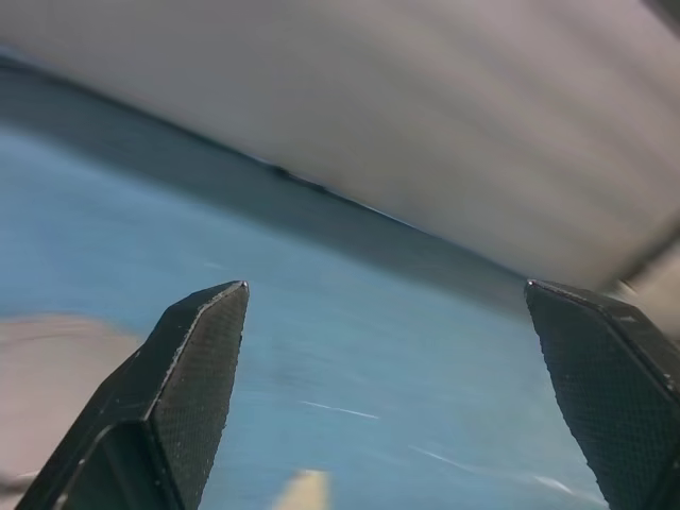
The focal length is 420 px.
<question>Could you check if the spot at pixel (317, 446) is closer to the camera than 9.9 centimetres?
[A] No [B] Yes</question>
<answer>A</answer>
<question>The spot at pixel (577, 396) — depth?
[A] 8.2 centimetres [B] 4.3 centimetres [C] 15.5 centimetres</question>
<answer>A</answer>
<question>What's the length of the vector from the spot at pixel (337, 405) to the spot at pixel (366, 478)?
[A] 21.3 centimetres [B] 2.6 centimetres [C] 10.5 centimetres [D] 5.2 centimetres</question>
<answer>D</answer>
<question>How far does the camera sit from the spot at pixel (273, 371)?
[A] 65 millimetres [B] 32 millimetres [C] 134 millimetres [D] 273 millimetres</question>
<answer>D</answer>
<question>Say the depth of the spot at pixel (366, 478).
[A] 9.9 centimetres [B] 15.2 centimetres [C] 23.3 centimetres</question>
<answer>C</answer>
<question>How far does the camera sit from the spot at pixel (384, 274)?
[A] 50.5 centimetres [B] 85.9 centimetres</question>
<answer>A</answer>
